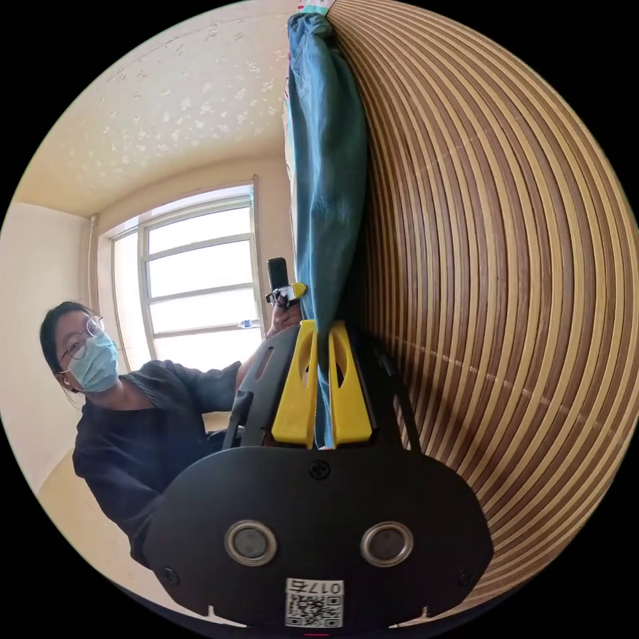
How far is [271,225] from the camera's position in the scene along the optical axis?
55.89 inches

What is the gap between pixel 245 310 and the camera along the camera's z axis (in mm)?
1782

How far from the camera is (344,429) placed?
0.201 ft

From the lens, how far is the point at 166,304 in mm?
1654

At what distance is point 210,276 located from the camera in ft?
5.47

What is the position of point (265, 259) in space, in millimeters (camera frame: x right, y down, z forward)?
(-452, -555, 1471)

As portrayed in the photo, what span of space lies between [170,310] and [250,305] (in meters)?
0.96

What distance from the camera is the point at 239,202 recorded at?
152.3cm

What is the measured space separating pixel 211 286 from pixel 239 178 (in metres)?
1.09

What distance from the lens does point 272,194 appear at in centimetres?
136.0

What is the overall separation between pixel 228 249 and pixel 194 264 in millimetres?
418

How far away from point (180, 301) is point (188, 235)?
2.319 ft

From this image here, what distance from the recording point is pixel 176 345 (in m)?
1.76

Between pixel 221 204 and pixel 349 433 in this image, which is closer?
pixel 349 433

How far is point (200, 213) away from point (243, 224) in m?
0.52

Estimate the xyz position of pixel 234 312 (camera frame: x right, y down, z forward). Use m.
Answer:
(-0.854, -0.131, 1.772)

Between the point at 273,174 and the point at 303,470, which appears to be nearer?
the point at 303,470

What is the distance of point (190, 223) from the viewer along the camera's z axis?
154.3 cm

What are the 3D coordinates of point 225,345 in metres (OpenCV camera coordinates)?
(-0.996, 0.216, 1.847)

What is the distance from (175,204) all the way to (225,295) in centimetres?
112.7
